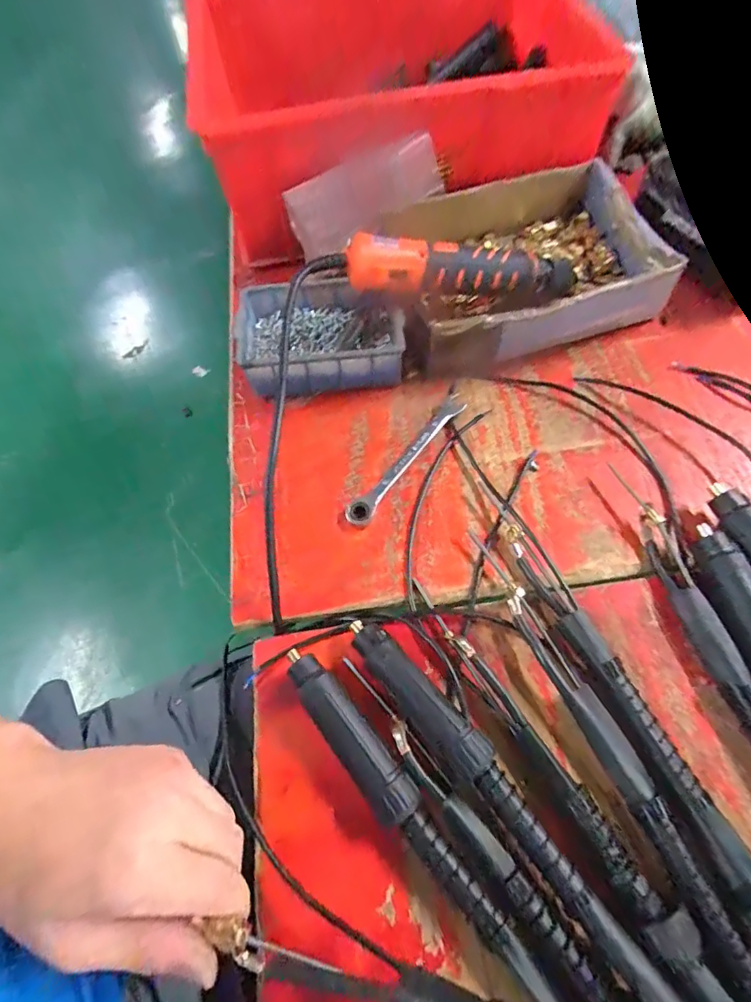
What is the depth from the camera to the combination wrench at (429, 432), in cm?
41.9
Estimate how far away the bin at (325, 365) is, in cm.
46.0
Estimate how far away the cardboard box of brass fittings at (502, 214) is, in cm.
47.9
